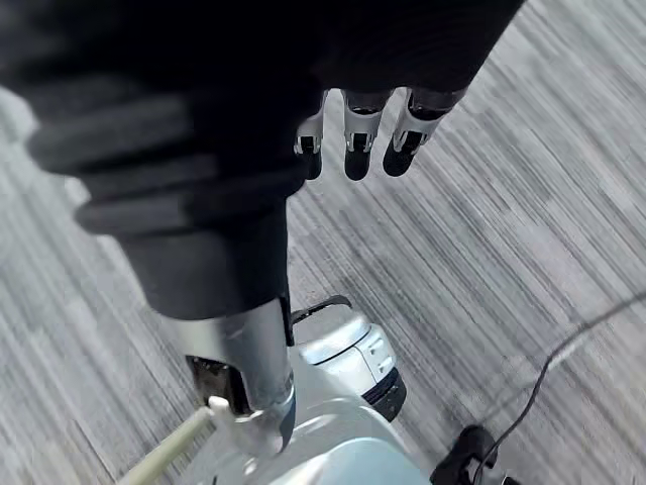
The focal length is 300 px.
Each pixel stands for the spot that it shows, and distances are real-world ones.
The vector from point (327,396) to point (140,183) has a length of 173 mm.
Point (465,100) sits 656 mm from the camera.
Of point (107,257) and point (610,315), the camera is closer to point (610,315).
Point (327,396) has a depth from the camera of 187 mm.
